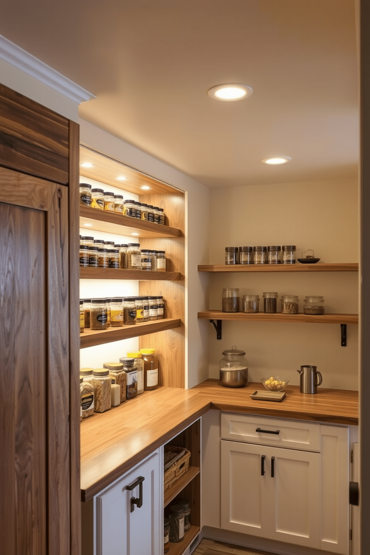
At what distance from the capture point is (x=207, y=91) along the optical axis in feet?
5.68

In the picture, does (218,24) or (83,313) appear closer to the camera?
(218,24)

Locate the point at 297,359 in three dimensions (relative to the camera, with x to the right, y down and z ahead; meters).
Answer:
(0.84, 0.61, 3.37)

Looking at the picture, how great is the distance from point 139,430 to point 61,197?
1.26m

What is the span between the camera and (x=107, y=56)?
1481 mm

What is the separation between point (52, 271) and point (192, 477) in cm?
179

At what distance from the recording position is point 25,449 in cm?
142

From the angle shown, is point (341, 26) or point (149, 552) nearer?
point (341, 26)

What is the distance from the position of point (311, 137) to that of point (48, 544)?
6.89 ft

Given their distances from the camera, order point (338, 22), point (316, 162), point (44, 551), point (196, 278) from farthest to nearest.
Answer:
point (196, 278), point (316, 162), point (44, 551), point (338, 22)

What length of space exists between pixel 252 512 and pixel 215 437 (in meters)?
0.50

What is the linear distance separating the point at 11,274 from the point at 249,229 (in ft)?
8.04

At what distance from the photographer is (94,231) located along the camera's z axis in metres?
2.72

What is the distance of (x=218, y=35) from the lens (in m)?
1.34

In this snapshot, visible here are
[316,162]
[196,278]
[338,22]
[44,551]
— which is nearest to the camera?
[338,22]

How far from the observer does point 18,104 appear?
1408 mm

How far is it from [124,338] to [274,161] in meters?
1.38

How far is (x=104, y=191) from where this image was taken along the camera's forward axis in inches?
96.7

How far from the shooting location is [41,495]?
4.87ft

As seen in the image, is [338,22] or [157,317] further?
[157,317]

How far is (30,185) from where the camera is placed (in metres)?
1.45

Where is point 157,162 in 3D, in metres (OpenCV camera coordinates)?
(-0.16, -0.69, 2.73)

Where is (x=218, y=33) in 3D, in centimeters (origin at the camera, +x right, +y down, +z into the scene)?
(10, -71, 133)
